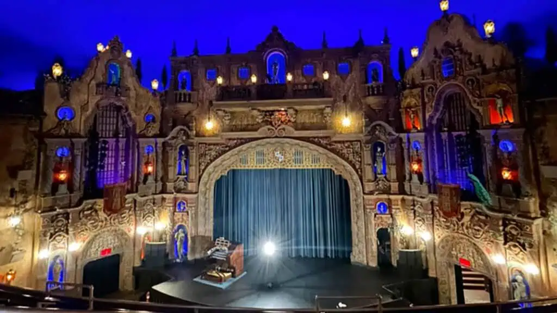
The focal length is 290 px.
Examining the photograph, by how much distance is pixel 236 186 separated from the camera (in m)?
19.2

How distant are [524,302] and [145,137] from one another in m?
16.8

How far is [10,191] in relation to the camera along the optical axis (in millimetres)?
12000

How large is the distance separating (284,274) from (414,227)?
23.5 ft

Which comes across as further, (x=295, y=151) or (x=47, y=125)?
(x=295, y=151)

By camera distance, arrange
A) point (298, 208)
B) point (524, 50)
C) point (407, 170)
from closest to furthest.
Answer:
point (524, 50) → point (407, 170) → point (298, 208)

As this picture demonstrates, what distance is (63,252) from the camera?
534 inches

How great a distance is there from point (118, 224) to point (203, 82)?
363 inches

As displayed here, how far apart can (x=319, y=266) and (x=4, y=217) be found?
1453cm

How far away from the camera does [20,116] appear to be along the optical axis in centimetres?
1250

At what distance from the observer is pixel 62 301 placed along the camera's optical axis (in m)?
5.67

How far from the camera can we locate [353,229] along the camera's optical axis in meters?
16.8

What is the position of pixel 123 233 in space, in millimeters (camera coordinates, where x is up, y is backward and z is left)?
(-4150, -15750, 8315)

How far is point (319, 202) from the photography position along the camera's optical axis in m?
18.4

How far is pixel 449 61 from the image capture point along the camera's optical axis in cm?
1362

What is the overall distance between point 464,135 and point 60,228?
19.0 meters

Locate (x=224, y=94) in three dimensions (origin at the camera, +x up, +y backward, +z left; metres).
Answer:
(3.66, -17.45, 3.18)

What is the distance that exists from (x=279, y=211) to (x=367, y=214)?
5.47 meters

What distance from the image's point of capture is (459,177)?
1398 centimetres

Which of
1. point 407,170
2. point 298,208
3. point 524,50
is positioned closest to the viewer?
point 524,50

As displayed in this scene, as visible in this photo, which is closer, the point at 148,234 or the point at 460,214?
the point at 460,214

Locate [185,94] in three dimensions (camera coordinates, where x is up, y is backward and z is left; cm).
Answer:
(365, -1738, 548)

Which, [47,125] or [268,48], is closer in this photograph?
[47,125]
